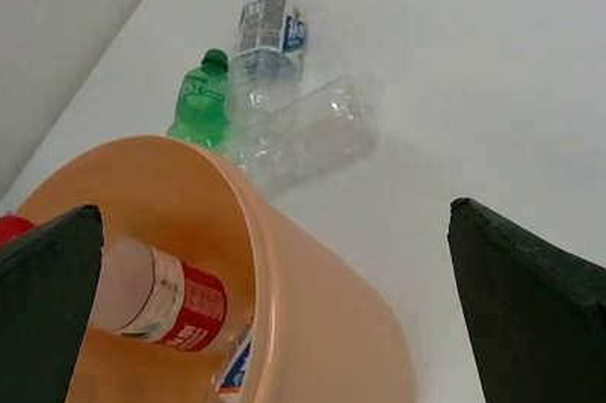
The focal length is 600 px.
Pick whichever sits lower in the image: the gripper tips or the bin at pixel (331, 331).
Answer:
the bin at pixel (331, 331)
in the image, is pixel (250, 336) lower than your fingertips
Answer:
yes
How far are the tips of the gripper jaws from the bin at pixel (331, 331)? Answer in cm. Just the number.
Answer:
19.0
